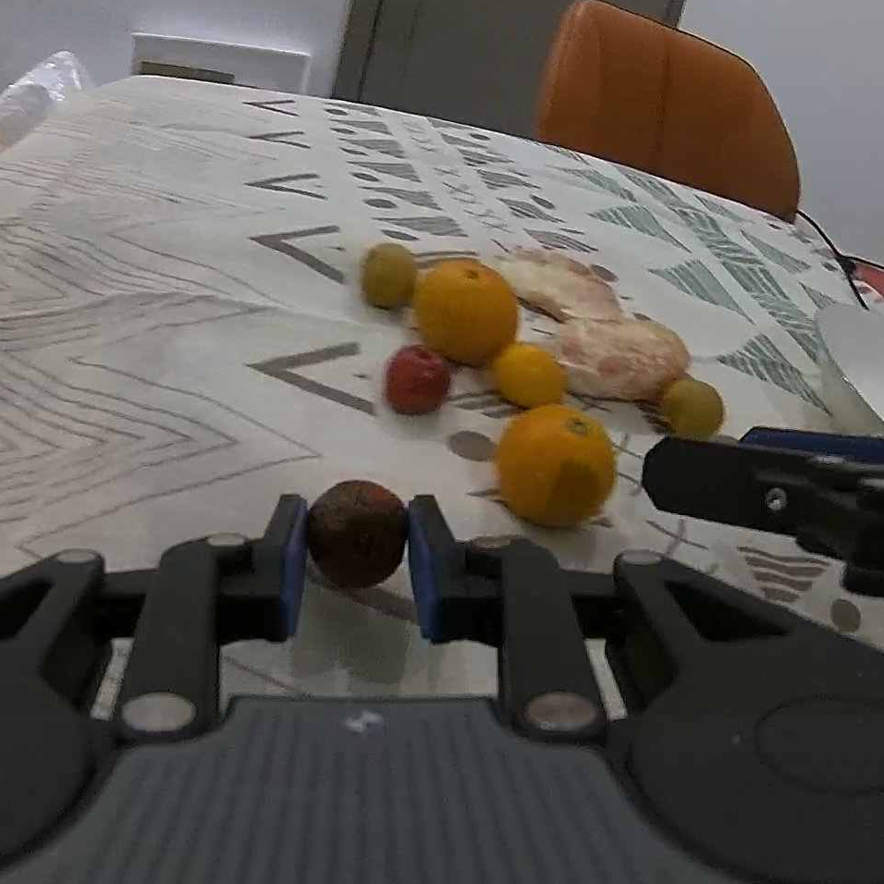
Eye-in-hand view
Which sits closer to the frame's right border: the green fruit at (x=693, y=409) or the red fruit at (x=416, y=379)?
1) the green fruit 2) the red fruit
1
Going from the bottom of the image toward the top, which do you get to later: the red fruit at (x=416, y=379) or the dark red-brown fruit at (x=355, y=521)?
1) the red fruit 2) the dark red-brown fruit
1
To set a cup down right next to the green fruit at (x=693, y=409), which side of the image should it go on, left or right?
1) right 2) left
1
